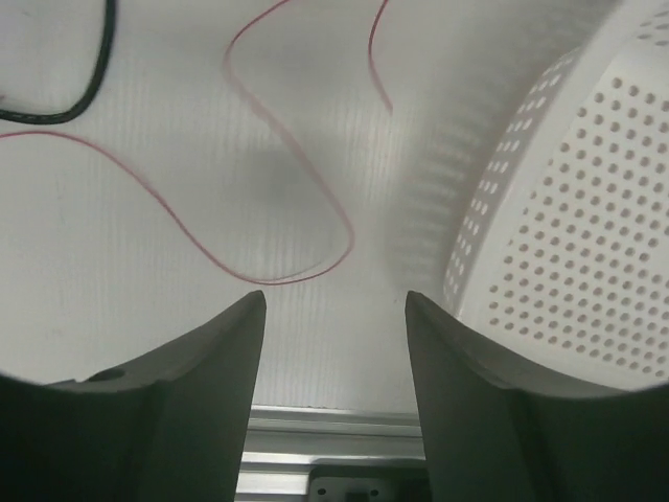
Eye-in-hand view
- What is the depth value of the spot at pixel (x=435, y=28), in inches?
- 8.7 in
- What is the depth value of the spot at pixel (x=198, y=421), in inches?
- 3.2 in
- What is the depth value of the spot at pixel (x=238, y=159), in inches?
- 9.1 in
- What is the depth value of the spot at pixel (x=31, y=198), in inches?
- 9.0 in
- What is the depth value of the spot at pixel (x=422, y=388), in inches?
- 4.7 in
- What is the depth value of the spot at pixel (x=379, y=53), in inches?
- 8.7 in
